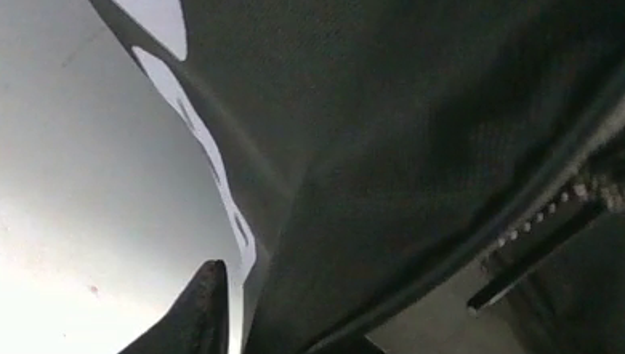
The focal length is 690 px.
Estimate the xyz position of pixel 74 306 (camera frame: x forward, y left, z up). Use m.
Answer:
(0.230, 0.082, -0.045)

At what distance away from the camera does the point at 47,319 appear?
0.223 m

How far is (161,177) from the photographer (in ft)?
0.841

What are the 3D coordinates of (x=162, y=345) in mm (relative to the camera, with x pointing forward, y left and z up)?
(96, 21, -24)

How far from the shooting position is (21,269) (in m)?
0.217

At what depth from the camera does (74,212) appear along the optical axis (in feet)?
0.755

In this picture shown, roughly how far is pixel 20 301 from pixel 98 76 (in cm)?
8.1

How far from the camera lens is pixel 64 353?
227 millimetres

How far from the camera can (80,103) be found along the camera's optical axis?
9.15 inches

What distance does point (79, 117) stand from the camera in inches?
9.12

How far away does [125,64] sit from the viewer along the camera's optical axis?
0.245m

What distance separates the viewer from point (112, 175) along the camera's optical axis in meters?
0.241

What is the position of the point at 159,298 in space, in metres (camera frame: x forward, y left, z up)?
(0.255, 0.058, -0.046)
